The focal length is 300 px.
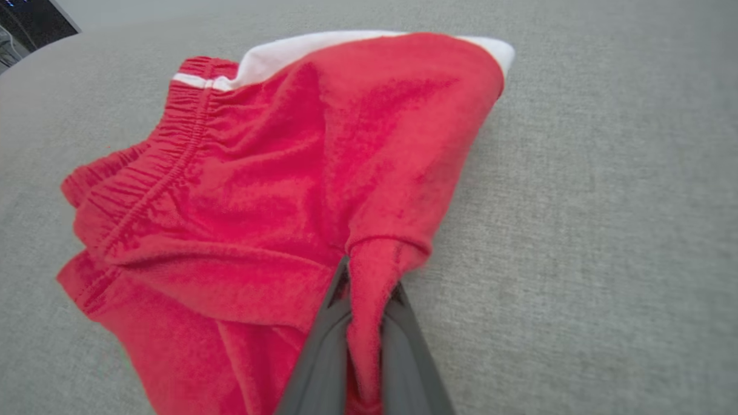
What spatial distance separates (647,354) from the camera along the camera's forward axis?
8.7 cm

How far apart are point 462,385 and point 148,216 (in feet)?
0.447

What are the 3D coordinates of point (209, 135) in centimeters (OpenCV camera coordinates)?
(-7.2, -3.2, 13.5)

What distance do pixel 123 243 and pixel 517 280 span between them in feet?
0.506

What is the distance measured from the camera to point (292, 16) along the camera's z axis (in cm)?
29.6

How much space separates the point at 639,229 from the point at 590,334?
0.046 metres

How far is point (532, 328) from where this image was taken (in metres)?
0.097

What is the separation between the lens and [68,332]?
0.133 metres

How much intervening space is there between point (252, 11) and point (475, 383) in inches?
15.32

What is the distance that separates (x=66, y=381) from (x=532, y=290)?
202 millimetres

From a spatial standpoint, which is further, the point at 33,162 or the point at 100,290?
the point at 33,162

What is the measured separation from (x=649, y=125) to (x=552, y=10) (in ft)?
0.419

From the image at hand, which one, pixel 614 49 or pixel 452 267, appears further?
pixel 614 49

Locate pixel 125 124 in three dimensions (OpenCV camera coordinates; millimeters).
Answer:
(-185, -63, 225)

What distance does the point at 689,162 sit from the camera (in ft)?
0.401

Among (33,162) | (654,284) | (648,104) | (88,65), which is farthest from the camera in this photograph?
(88,65)

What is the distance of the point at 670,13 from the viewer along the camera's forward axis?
0.197 meters

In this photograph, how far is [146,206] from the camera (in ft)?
0.405

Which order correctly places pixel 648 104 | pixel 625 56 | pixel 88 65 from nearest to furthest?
pixel 648 104, pixel 625 56, pixel 88 65

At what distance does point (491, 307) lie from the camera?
103 mm

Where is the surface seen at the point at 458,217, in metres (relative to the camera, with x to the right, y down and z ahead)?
(0.037, 0.004, 0.125)

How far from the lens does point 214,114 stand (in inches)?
5.58

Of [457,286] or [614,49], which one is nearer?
[457,286]
